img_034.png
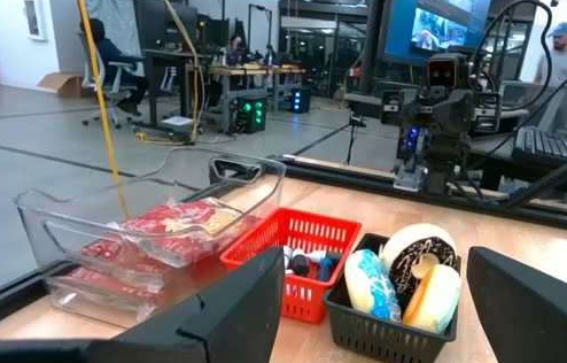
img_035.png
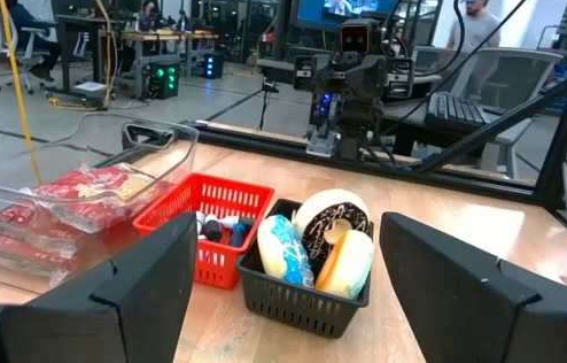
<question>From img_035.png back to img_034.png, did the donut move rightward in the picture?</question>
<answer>yes</answer>
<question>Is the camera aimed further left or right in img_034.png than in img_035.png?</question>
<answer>left</answer>
